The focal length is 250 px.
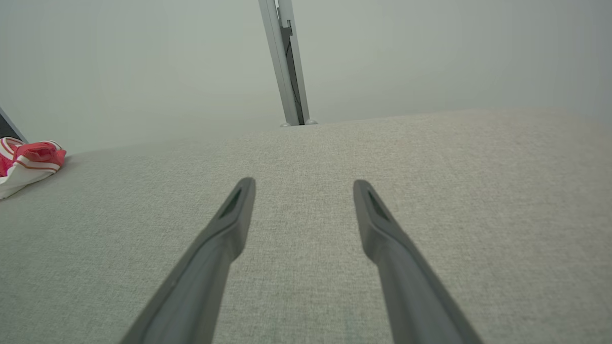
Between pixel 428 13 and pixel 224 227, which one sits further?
pixel 428 13

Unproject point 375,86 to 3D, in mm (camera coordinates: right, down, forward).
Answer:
(182, -227, 654)

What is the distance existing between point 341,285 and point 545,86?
782 millimetres

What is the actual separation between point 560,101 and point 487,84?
206 millimetres

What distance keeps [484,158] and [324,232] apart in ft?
0.63

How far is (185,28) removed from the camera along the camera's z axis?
2.021ft

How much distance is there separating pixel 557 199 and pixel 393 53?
51.2 cm

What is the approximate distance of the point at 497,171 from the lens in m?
0.24

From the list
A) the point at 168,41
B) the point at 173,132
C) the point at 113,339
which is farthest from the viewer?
the point at 173,132

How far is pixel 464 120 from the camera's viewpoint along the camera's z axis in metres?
0.34

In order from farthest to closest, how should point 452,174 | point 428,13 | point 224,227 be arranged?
point 428,13 → point 452,174 → point 224,227

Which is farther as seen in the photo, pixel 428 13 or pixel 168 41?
pixel 168 41

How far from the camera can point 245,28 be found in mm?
605

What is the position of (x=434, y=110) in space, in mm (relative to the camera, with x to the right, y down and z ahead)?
(347, -168, 666)

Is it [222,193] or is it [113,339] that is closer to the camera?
[113,339]

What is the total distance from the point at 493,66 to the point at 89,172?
879mm

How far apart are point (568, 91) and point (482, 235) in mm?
726

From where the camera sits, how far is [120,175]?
367 millimetres

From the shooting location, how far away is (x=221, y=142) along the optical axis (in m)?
0.42

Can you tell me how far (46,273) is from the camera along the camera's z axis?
0.731ft

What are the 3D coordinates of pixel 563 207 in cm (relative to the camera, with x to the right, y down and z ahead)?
(20.9, 2.9, 19.1)

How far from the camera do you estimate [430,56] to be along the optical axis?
1.958ft

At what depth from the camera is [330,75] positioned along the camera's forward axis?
2.137ft
